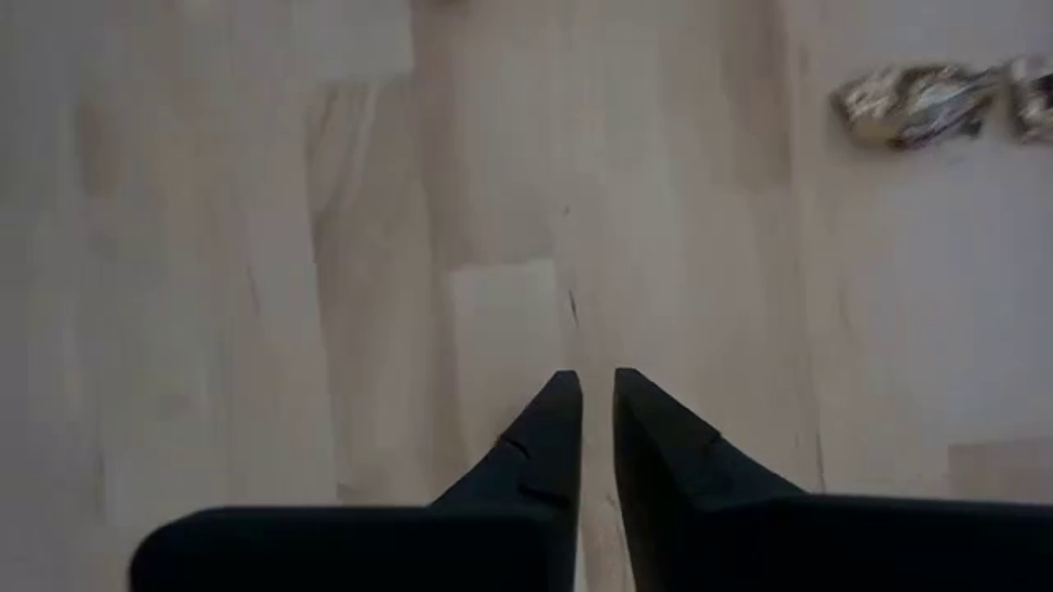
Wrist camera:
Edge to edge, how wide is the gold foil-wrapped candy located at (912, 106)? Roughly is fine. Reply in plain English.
Probably around 29 mm.
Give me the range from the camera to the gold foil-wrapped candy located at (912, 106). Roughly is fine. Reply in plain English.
185 mm or so.
